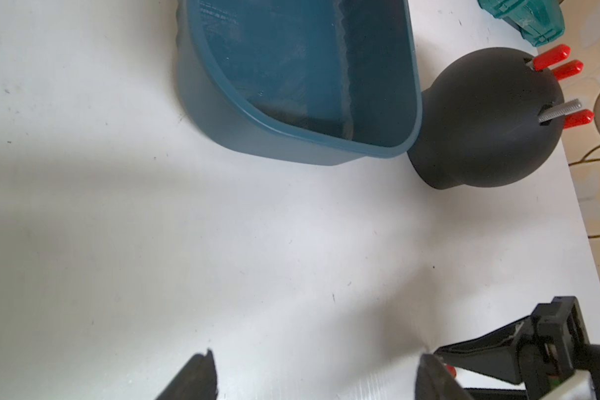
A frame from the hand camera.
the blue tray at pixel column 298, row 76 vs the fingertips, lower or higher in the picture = higher
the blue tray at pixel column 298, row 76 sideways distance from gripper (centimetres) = left: 1.4
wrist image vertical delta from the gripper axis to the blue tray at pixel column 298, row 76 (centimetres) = up: 4.1
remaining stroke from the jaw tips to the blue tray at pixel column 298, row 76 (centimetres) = 20.4
